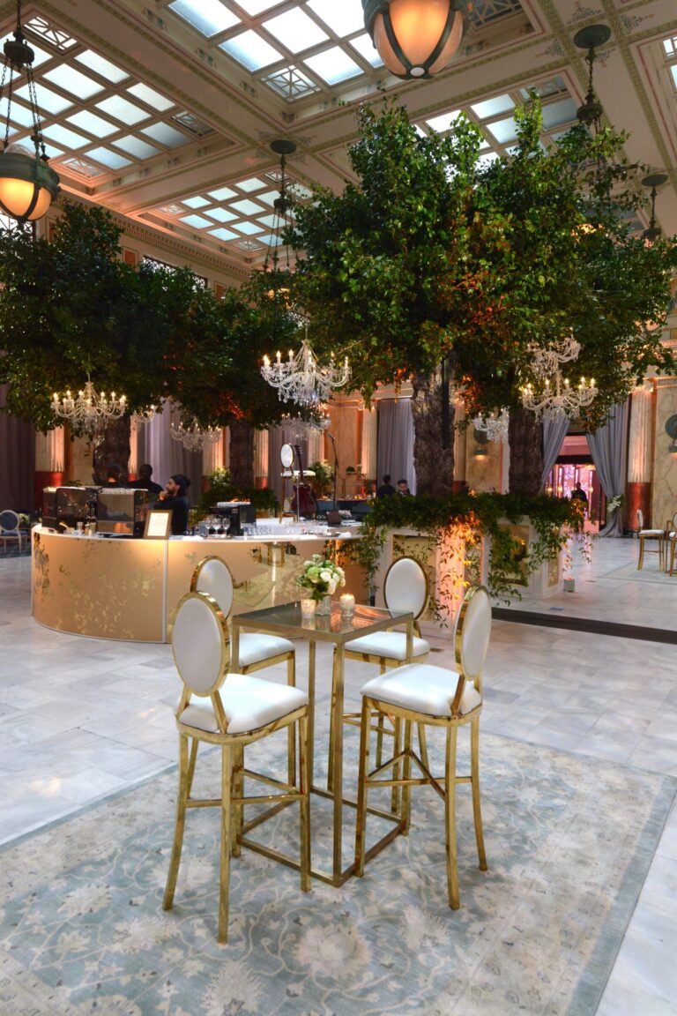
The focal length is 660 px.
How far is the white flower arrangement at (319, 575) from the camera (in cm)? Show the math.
Edges: (298, 580), (345, 581)
Real size ≈ 20.9 cm
Size in pixels = √((345 − 298)² + (581 − 580)²) = 47 px
Depth = focal length × real size ÷ size in pixels = 660 × 20.9 ÷ 47 = 293.5 cm
